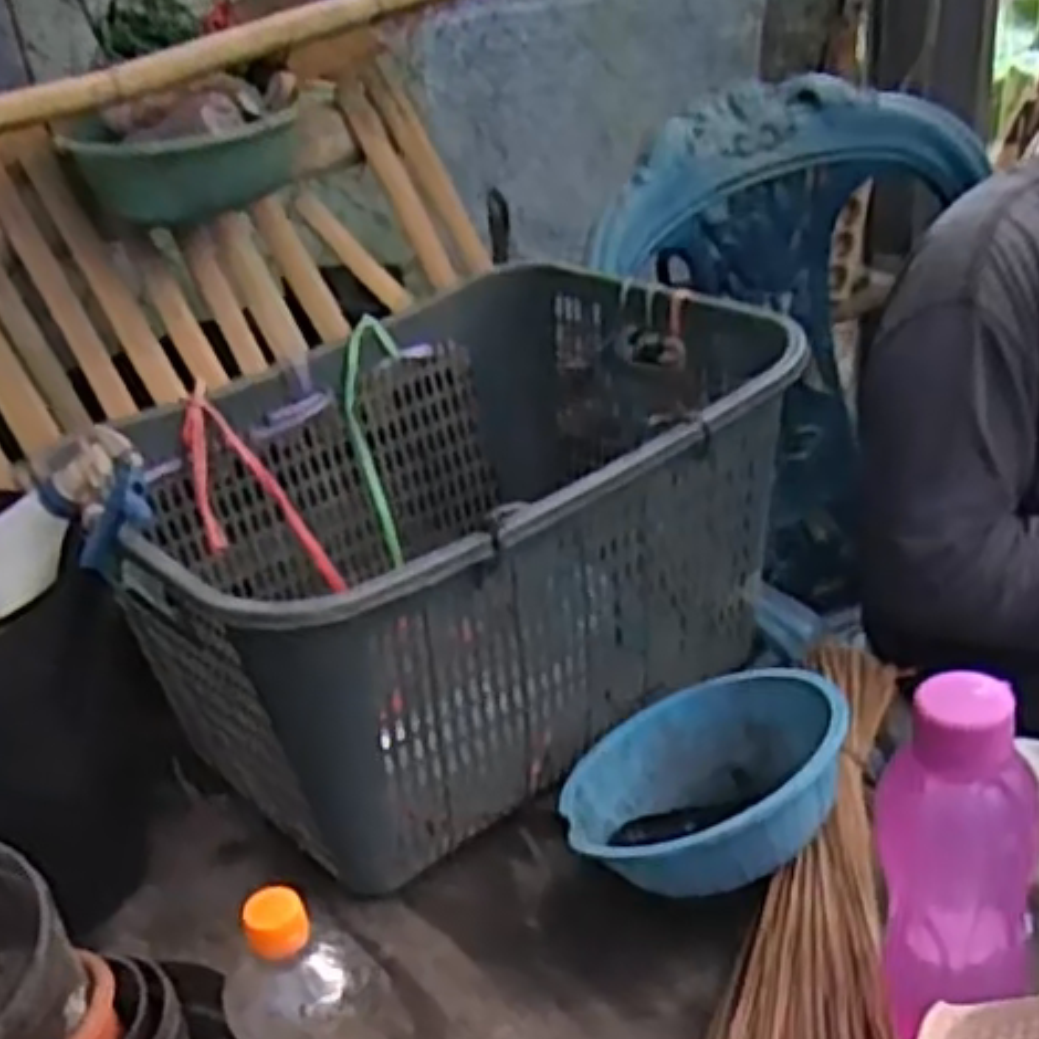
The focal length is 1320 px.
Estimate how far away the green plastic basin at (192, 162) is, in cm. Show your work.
Opposite edges: (61, 163), (303, 145)
True size ≈ 21.2 cm
Apparent size = √((303 - 61)² + (163 - 145)²) = 243 px
Depth = focal length · true size / apparent size = 1320 · 21.2 / 243 = 115.2 cm
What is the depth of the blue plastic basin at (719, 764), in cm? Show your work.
Opposite edges: (563, 783), (838, 783)
True size ≈ 20.7 cm
Apparent size = 838 - 563 = 275 px
Depth = focal length · true size / apparent size = 1320 · 20.7 / 275 = 99.4 cm
